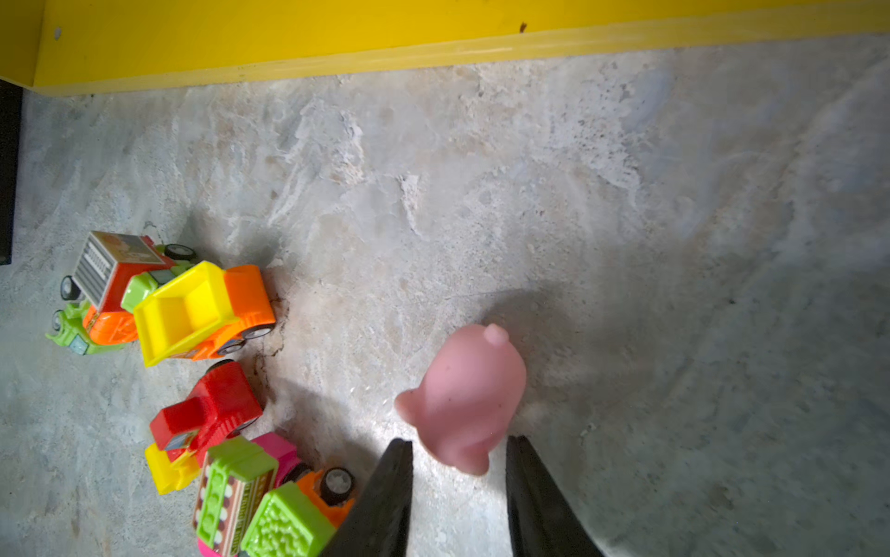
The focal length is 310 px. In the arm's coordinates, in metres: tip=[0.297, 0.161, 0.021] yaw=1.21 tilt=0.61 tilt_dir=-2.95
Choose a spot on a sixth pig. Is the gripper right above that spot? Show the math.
Sixth pig: pixel (469, 395)
Where the gripper would land: (454, 453)
Gap right in the picture ≈ 0.006 m
Gap up in the picture ≈ 0.018 m
Picture right, in the arm's axes = (cos(yaw), sin(yaw)) = (cos(1.21), sin(1.21)) = (0.353, 0.936)
Picture up, in the arm's axes = (-sin(yaw), cos(yaw)) = (-0.936, 0.353)
Move = gap right * picture right + gap up * picture up = 0.006 * (0.353, 0.936) + 0.018 * (-0.936, 0.353) = (-0.015, 0.012) m
New position = tip + move = (0.297, 0.161) + (-0.015, 0.012) = (0.282, 0.173) m
Distance to move = sqrt((-0.015)^2 + 0.012^2) = 0.019 m
Lined up (within 0.02 m)? 0.019 < 0.02, so yes
